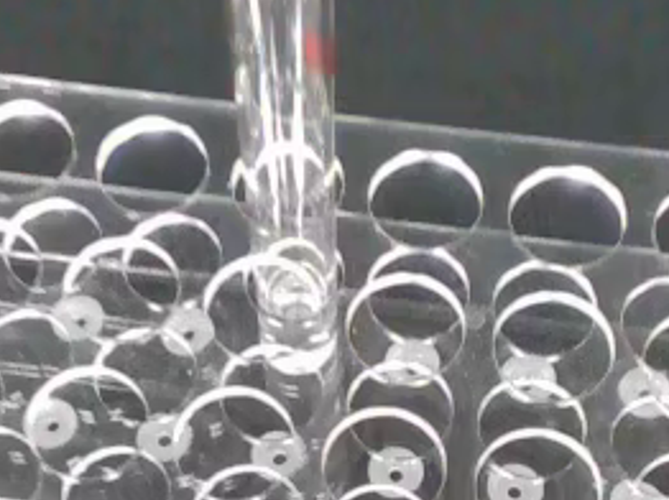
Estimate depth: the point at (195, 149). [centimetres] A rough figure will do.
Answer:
29 cm
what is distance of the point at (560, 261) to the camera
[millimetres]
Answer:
273 mm
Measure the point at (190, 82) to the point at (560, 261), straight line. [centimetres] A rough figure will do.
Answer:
13 cm
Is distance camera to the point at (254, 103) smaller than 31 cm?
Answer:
yes
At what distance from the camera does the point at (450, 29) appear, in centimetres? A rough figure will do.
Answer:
37 cm
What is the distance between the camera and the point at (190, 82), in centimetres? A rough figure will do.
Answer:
37 cm
